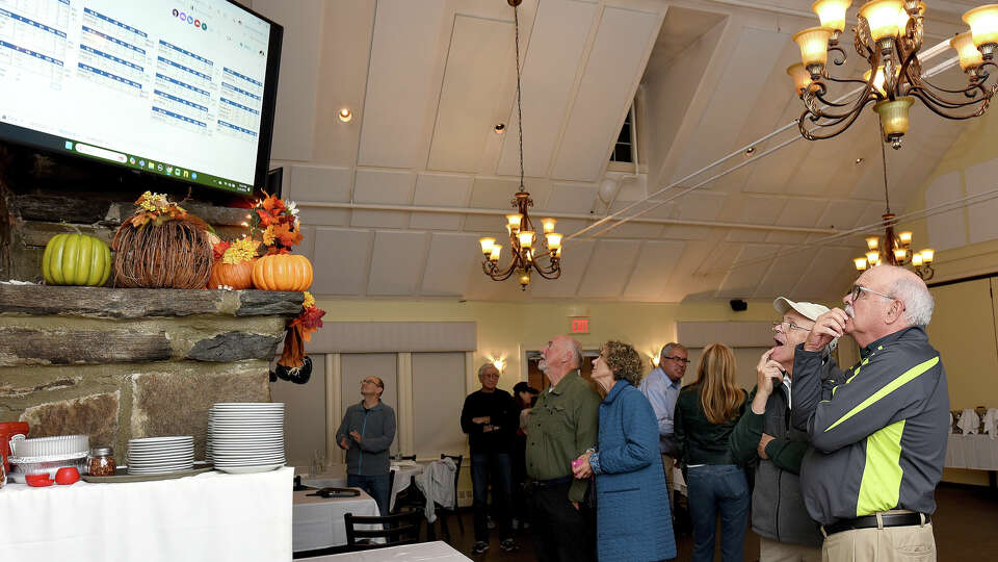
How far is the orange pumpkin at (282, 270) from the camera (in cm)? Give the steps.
Edge pixels: (251, 271), (313, 273)
Real size ≈ 18.2 cm
Size in pixels = √((313 − 251)² + (273 − 271)²) = 62 px
Focal length ≈ 740 px
Depth = focal length × real size ÷ size in pixels = 740 × 18.2 ÷ 62 = 217.2 cm
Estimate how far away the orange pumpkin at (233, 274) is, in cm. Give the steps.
Edge pixels: (206, 286), (253, 286)
Real size ≈ 13.6 cm
Size in pixels = 253 − 206 = 47 px
Depth = focal length × real size ÷ size in pixels = 740 × 13.6 ÷ 47 = 214.1 cm
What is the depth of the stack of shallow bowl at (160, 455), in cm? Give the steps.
Edge pixels: (126, 457), (195, 453)
Real size ≈ 16.8 cm
Size in pixels = √((195 − 126)² + (457 − 453)²) = 69 px
Depth = focal length × real size ÷ size in pixels = 740 × 16.8 ÷ 69 = 180.2 cm
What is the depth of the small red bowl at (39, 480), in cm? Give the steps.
Edge pixels: (25, 481), (53, 479)
Real size ≈ 6.3 cm
Size in pixels = √((53 − 25)² + (481 − 479)²) = 28 px
Depth = focal length × real size ÷ size in pixels = 740 × 6.3 ÷ 28 = 166.5 cm
